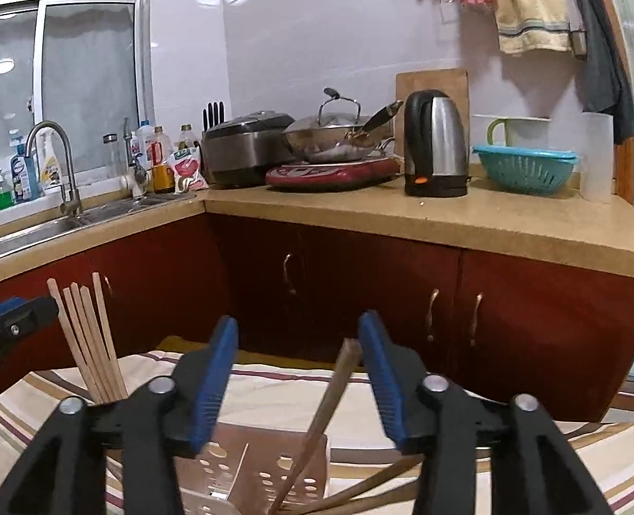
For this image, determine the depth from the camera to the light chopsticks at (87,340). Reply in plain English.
From where the picture was taken, the light chopsticks at (87,340) are about 204 mm away.
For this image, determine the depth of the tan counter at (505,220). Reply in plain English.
From where the picture was taken, the tan counter at (505,220) is about 455 mm away.
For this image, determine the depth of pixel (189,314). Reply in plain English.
From where the picture was taken, pixel (189,314) is about 915 mm away.
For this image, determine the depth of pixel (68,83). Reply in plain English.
From where the picture was taken, pixel (68,83) is about 981 mm away.
